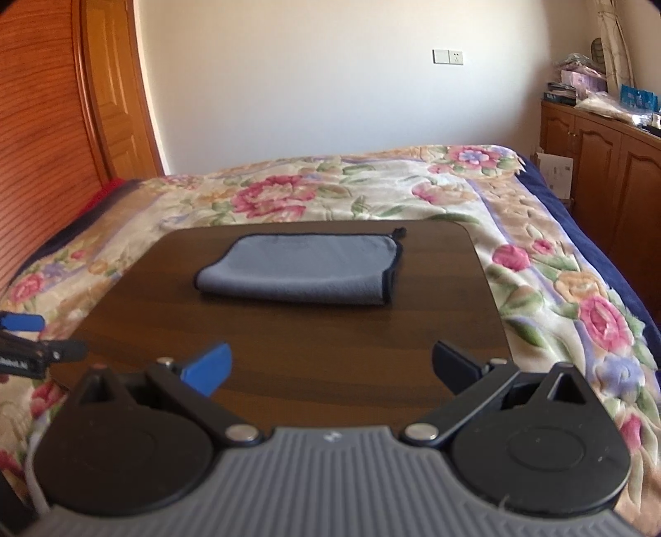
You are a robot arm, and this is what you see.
- How far is pixel <457, 286> from me, looking through this camera? Round it.
- 38 cm.
- need distance pixel <457, 286> to pixel <546, 108>
Round it.
- 154 cm.
- Where along the depth axis is pixel <282, 414>, counting from the camera? Round it.
- 26 cm.
- Find the depth of pixel <153, 392>. Round it.
- 8 cm.
